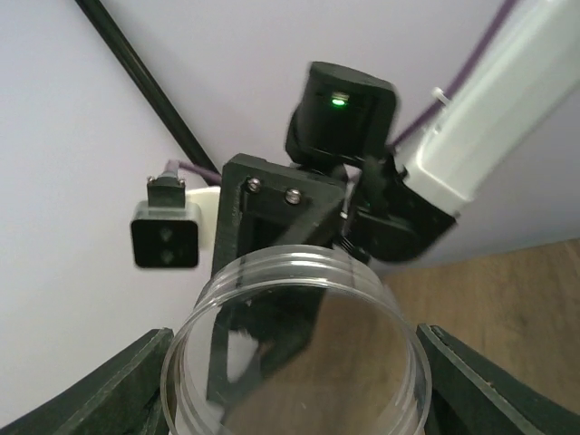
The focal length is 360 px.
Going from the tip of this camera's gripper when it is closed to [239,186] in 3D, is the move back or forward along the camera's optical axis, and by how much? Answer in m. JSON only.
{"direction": "forward", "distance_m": 0.080}

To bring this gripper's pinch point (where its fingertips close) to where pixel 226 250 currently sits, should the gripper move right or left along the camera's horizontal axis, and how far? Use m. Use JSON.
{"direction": "left", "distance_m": 0.031}

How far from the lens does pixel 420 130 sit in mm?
261

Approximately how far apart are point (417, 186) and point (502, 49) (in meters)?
0.096

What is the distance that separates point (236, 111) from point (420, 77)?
36.1 centimetres

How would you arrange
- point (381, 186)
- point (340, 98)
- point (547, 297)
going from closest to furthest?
point (340, 98) < point (381, 186) < point (547, 297)

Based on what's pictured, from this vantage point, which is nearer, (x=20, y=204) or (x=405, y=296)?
(x=20, y=204)

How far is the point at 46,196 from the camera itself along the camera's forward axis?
0.549 meters

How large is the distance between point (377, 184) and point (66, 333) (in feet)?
1.690

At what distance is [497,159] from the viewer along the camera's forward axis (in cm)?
23.9

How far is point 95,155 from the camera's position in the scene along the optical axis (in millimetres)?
632

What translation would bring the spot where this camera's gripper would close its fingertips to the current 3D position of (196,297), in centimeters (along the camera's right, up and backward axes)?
(-20.1, -12.3, -63.3)

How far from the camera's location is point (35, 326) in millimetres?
492

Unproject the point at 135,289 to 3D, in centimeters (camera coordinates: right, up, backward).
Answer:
(-28.0, -12.2, -62.6)

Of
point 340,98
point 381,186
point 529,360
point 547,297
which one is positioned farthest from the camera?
point 547,297

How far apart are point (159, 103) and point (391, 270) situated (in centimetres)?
61.5

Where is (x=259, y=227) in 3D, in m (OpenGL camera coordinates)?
(-0.018, -0.004, -0.184)

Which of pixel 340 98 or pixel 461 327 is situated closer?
pixel 340 98

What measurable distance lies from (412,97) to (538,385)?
17.83 inches

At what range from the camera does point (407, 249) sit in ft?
0.865

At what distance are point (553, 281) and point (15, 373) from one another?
0.771 metres

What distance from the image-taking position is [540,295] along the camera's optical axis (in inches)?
20.69

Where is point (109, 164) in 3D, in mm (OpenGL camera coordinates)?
(-339, 103, -649)

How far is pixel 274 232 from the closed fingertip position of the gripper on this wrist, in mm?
94

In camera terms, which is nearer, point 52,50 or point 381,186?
point 381,186

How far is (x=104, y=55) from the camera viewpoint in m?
0.702

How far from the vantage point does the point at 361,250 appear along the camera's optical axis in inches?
10.61
